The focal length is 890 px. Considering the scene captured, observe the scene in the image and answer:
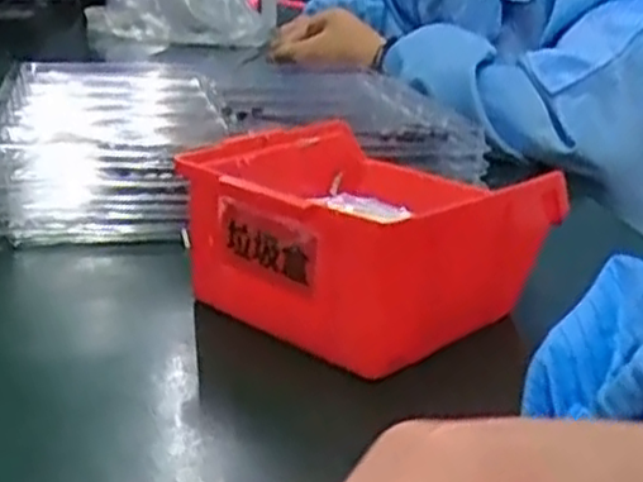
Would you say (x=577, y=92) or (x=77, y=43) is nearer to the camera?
(x=577, y=92)

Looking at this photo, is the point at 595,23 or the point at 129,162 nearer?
the point at 129,162

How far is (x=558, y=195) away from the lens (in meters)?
0.388

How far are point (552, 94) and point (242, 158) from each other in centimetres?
26.9

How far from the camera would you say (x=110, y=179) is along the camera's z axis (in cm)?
45.5

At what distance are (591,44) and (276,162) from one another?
0.279 metres

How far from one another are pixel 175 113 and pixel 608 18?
53.5cm

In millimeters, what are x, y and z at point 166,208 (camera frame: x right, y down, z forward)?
(-84, -18, 476)

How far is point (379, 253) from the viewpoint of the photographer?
323mm

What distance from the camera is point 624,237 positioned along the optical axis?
0.645 metres

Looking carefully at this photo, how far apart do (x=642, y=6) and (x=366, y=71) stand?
19.1cm

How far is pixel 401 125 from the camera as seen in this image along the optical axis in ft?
1.738

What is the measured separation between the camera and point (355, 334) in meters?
0.340

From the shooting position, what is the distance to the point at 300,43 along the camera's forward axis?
2.424 ft

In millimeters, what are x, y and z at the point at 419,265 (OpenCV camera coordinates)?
(36, 9, 330)

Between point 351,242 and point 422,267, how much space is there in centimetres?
2.9

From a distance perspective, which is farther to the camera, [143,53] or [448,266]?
[143,53]

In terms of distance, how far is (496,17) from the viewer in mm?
758

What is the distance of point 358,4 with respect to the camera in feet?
3.021

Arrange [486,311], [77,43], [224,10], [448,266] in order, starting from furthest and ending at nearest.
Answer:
[77,43] → [224,10] → [486,311] → [448,266]

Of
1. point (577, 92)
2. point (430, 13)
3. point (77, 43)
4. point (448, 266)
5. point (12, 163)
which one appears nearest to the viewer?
point (448, 266)

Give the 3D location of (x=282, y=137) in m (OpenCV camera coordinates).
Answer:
(-0.019, -0.050, 0.431)

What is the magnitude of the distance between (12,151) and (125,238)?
0.075 metres
